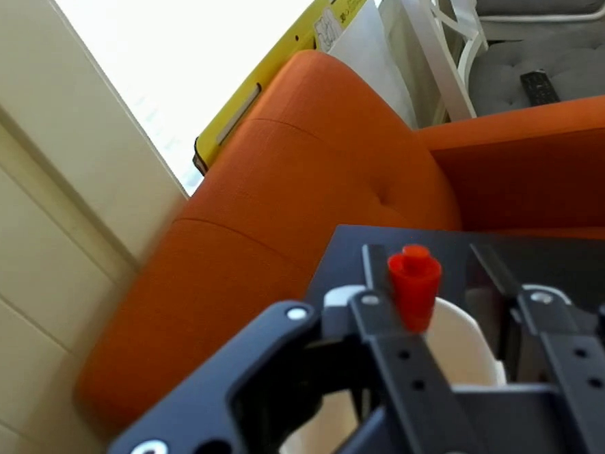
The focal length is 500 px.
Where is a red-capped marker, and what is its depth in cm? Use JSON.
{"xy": [415, 269], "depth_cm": 14.5}
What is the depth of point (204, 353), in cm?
47.1
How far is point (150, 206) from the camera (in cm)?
56.9
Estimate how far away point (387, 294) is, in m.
0.131
